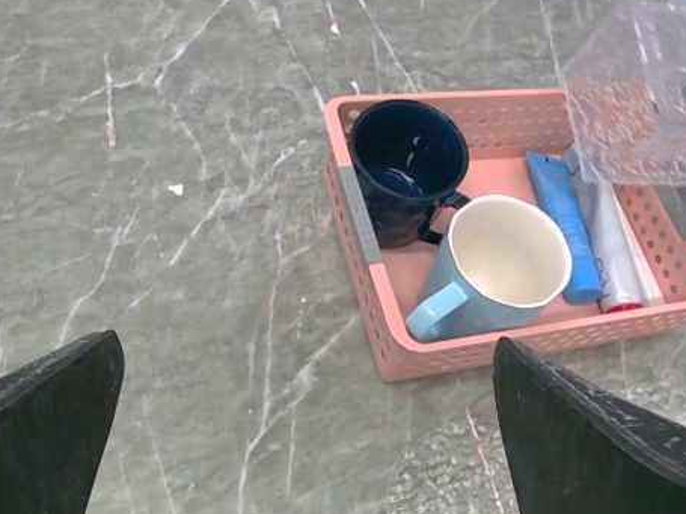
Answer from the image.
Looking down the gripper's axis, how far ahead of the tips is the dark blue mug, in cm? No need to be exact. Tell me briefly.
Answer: Looks like 32cm.
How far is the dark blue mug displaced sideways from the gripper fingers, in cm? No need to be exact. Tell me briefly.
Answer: Approximately 7cm to the right.
